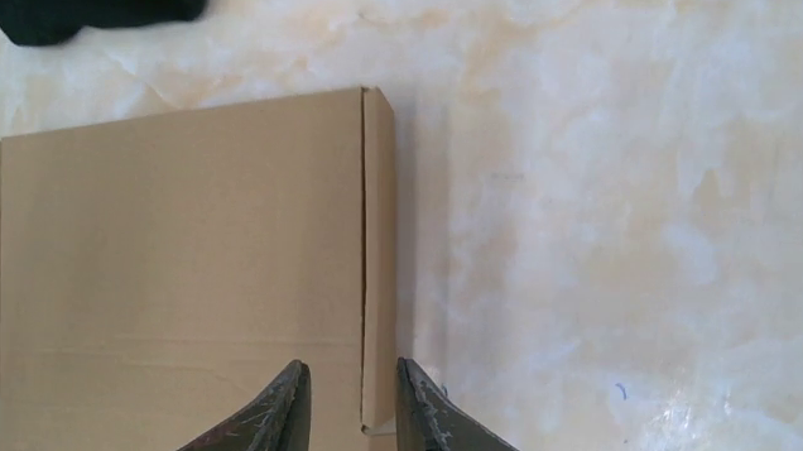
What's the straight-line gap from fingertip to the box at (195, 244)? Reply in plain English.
Estimated at 11.5 centimeters.

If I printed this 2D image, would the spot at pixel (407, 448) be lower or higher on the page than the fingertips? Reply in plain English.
In the 2D image, the spot at pixel (407, 448) appears lower than the fingertips.

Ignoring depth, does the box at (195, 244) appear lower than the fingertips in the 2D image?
No.

